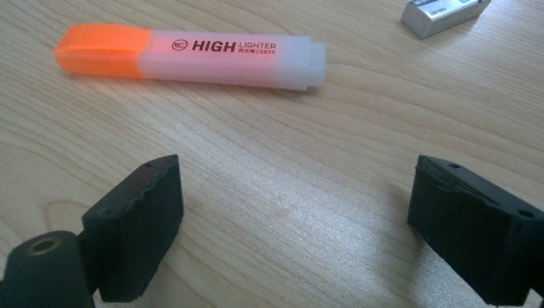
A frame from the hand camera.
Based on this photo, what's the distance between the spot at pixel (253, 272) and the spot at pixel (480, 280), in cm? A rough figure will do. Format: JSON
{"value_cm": 6}
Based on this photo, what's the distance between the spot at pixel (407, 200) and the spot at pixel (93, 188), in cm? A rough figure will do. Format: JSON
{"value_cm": 12}
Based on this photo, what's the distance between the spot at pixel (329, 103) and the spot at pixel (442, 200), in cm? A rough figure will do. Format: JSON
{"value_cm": 6}
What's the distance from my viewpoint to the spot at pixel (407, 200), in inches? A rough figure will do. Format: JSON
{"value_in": 4}
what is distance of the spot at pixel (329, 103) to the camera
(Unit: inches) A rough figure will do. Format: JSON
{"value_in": 5}
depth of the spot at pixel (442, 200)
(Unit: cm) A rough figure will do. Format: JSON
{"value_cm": 7}
